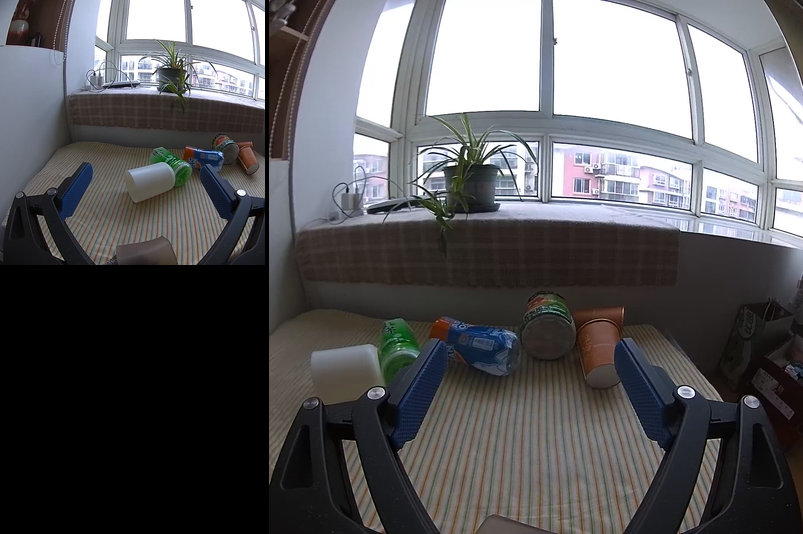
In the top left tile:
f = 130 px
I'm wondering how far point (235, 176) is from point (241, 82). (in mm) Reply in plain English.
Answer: The estimated distance from point (235, 176) to point (241, 82) is 1336mm.
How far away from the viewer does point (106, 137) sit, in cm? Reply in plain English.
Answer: From the lens, point (106, 137) is about 55.4cm away.
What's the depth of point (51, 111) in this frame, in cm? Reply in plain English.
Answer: The z-distance from the camera to point (51, 111) is 44.7cm.
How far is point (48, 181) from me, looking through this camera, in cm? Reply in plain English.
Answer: From the viewpoint of this photo, point (48, 181) is 29.1cm away.
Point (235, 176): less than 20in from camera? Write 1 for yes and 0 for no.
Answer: 1
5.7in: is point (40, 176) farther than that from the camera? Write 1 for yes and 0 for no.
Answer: 1
